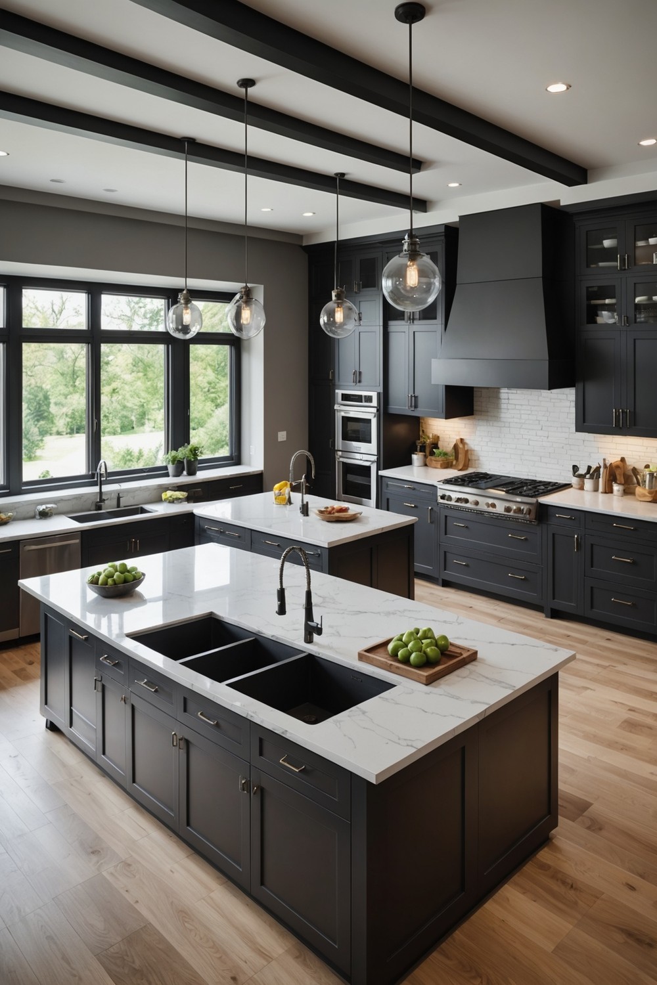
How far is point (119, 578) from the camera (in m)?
3.920
